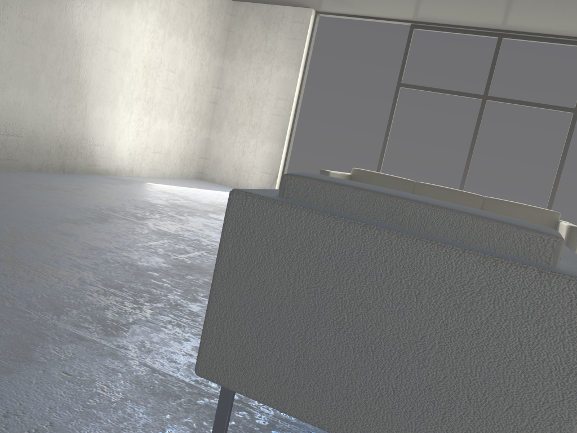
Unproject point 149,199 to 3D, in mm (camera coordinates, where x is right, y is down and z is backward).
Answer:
(-1249, -154, -4474)

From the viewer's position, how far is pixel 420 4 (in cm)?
540

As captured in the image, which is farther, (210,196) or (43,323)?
(210,196)

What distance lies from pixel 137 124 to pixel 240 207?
5.04m

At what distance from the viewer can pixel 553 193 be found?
5577 millimetres

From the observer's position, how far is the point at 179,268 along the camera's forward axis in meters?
2.53

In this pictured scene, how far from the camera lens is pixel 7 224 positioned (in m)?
2.67

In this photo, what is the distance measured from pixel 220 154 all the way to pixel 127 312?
17.6 feet

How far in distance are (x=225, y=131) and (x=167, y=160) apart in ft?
3.28

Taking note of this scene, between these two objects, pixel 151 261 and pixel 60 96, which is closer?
pixel 151 261

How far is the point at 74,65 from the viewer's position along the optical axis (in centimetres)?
475

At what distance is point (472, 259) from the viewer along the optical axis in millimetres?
895

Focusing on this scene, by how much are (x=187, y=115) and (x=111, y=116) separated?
1360mm

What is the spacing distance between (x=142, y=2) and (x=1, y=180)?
2584 millimetres

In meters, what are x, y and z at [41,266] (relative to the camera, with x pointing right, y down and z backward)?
(-1.04, 0.21, -2.11)

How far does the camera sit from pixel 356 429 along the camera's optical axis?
993mm

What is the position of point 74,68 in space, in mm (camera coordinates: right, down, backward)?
(-2041, -1408, -4756)

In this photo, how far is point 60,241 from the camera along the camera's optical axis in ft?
8.37

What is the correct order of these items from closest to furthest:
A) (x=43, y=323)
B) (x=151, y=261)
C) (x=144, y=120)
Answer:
(x=43, y=323), (x=151, y=261), (x=144, y=120)

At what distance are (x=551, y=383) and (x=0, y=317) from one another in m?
1.54

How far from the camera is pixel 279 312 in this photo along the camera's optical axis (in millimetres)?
1048

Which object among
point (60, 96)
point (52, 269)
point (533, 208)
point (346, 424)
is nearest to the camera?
point (346, 424)

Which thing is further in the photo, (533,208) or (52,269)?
(533,208)
